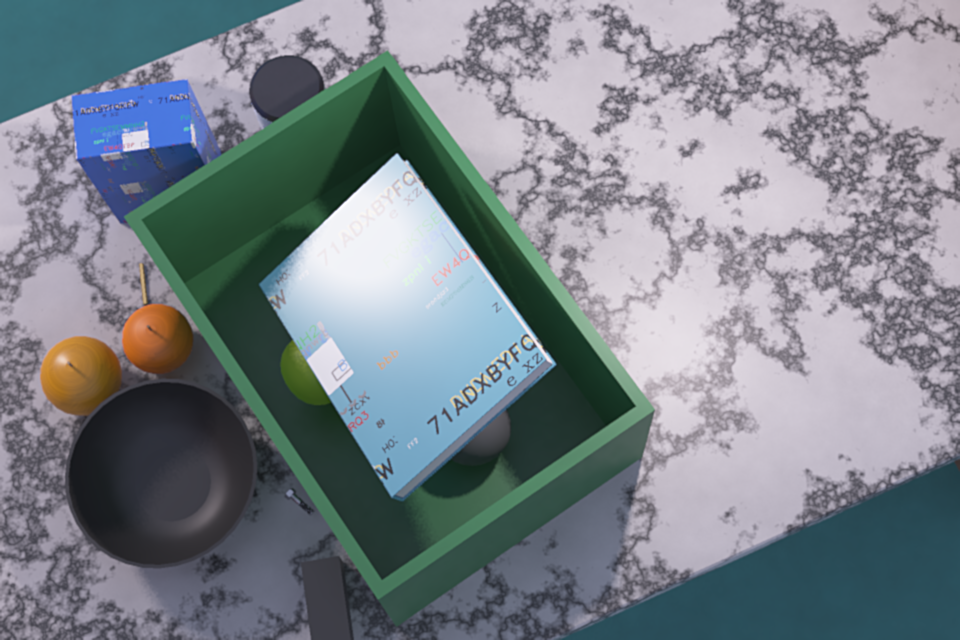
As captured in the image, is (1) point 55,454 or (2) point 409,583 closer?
(2) point 409,583

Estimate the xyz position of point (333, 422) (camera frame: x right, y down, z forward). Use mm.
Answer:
(-130, 91, 1484)

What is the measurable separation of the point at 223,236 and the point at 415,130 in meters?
0.20

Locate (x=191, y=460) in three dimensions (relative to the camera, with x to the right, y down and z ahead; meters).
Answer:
(-0.255, 0.124, 1.477)

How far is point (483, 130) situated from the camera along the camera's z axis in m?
1.57

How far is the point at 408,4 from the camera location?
1.61 m

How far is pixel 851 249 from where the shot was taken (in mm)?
1518

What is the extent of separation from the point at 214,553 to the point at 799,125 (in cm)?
66.2

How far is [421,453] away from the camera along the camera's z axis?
1298 millimetres

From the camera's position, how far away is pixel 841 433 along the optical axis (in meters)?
1.47

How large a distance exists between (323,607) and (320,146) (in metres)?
0.40

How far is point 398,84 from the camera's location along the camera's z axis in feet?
4.58

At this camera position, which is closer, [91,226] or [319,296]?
[319,296]

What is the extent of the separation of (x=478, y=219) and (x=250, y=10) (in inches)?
46.74

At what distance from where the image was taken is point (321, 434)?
58.30 inches

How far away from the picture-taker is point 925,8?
1.59 metres

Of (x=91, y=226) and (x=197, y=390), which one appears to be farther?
(x=91, y=226)
